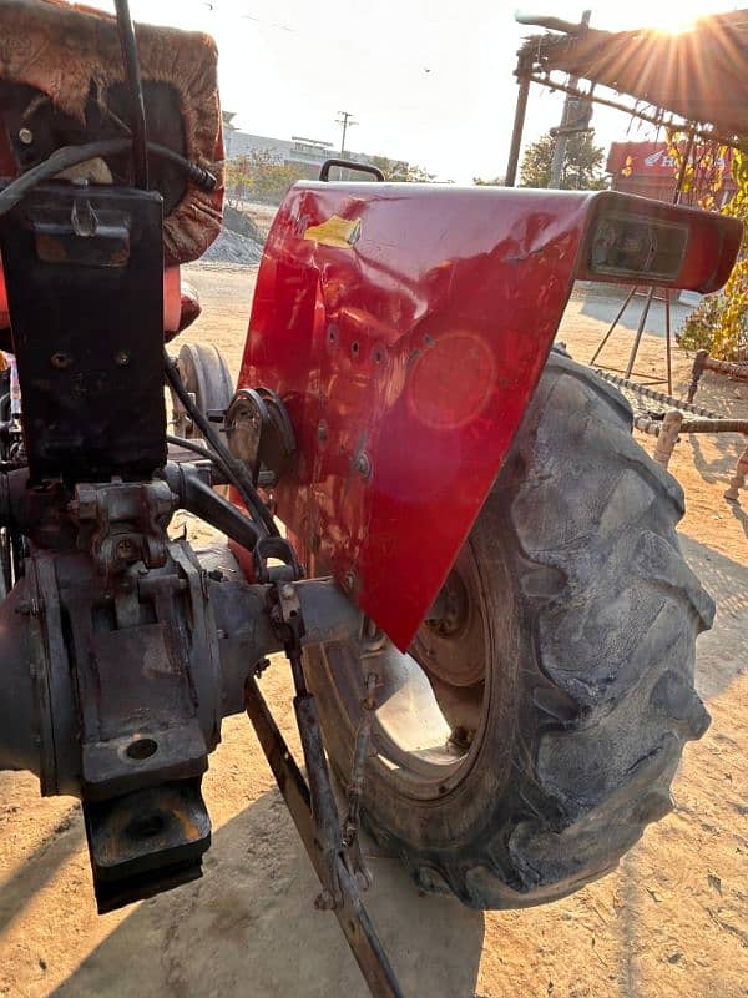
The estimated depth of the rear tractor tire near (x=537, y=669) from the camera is 165.2 centimetres.
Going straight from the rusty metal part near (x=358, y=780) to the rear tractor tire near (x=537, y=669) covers 42.0 centimetres.
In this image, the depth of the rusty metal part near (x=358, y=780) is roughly 181.1 centimetres.
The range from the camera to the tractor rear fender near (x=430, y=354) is 166.6 centimetres.
